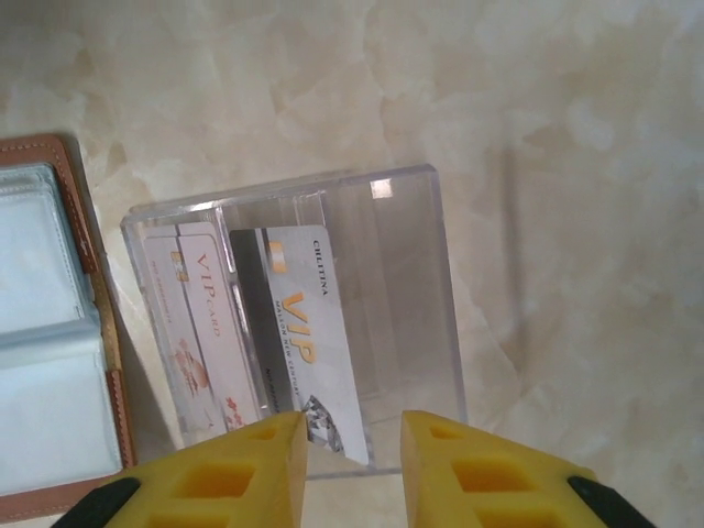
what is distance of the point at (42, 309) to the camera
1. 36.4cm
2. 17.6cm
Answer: 2
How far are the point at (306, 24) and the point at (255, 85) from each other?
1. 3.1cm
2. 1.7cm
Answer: 1
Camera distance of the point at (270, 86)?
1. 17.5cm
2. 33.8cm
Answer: 1
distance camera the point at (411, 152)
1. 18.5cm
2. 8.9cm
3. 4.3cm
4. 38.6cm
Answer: 1
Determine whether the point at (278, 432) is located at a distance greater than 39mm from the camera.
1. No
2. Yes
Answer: 2
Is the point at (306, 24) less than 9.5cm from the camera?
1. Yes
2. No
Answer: 2
